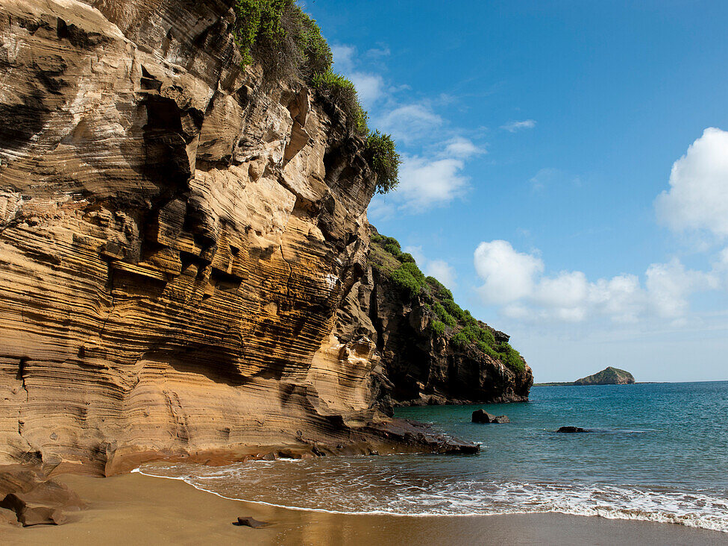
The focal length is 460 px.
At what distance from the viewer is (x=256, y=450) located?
1410 centimetres

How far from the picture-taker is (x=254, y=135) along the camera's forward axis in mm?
13902

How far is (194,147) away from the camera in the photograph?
1070 cm

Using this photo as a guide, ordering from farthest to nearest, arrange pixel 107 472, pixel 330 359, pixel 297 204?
pixel 330 359, pixel 297 204, pixel 107 472

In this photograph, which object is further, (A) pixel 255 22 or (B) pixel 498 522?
(A) pixel 255 22

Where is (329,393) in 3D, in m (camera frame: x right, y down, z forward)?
(-1.48, 5.13, 19.58)

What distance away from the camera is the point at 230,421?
45.4 ft

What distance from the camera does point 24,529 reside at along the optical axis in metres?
5.56

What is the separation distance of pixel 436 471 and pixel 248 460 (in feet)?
17.9

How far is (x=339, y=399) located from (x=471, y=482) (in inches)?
365

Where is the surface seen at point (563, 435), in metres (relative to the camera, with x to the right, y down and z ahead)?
(10.00, 8.14, 23.40)

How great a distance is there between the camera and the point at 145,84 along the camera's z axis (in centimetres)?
939

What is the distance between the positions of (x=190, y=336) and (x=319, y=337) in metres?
5.62

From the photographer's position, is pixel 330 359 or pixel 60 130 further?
pixel 330 359

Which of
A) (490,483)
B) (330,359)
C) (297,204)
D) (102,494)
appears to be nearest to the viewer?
(102,494)

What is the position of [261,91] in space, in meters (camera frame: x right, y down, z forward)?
(-3.15, -5.57, 14.04)

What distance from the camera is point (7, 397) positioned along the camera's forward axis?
8.29 m

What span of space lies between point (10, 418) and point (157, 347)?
3.87 meters

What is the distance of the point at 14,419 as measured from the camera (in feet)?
27.4

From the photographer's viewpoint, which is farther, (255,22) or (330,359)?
(330,359)

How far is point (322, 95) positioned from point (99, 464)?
1416 centimetres

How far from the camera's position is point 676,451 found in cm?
1731

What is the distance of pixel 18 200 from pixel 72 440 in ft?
16.4
